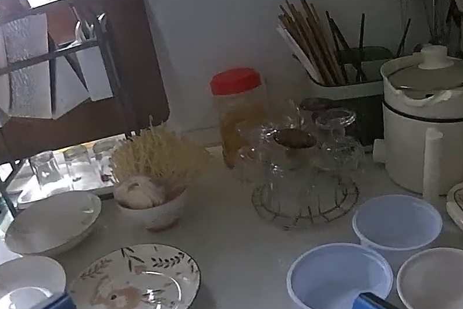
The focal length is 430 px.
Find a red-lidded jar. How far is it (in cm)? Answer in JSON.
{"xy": [238, 92], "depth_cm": 74.4}
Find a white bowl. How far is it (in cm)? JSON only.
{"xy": [441, 284], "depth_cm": 44.9}
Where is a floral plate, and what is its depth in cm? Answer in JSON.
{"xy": [128, 297], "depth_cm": 55.5}
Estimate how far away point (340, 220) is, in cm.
61.8
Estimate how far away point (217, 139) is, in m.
0.894
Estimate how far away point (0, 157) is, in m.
0.837
